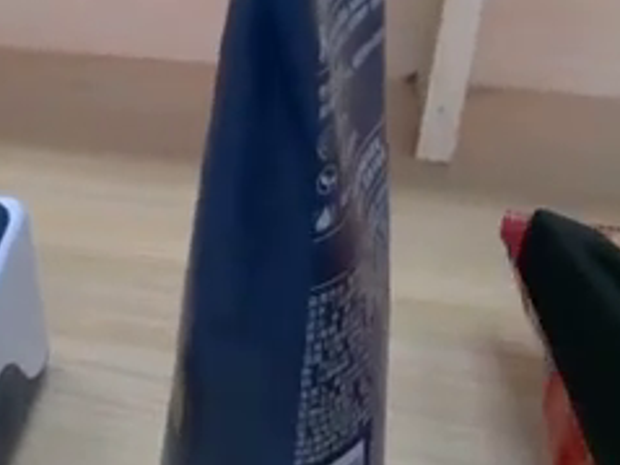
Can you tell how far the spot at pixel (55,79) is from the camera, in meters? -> Around 0.507 meters.
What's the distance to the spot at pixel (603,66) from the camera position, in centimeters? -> Around 49.6 centimeters.
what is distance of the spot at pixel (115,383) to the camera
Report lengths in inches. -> 11.4 inches or so.
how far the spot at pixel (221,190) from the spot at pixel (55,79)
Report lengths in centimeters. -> ~40.1 centimeters
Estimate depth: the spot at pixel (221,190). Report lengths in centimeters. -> 14.2 centimeters, roughly.
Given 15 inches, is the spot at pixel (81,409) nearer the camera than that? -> yes
